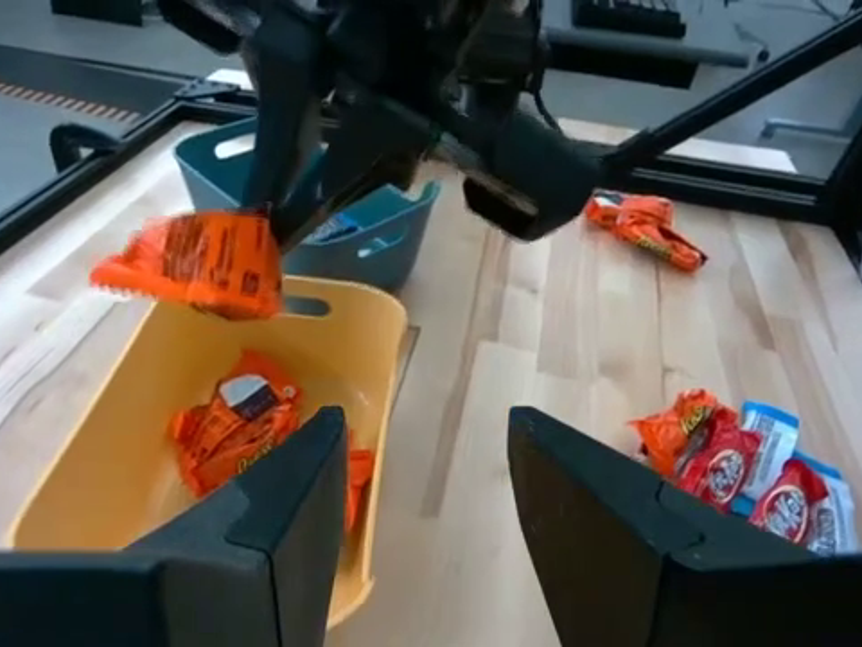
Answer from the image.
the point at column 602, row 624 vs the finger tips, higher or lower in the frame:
lower
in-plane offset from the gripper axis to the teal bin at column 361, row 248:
0.9 inches left; 1.2 inches down
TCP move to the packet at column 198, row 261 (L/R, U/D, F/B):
2.5 inches left; 0.6 inches up; 2.9 inches forward
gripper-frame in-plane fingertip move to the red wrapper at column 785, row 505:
8.2 inches right; 5.5 inches down
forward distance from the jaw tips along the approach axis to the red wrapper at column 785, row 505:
6.4 inches
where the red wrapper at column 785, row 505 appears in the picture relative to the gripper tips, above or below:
below
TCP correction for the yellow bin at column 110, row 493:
5.6 inches left; 4.6 inches down
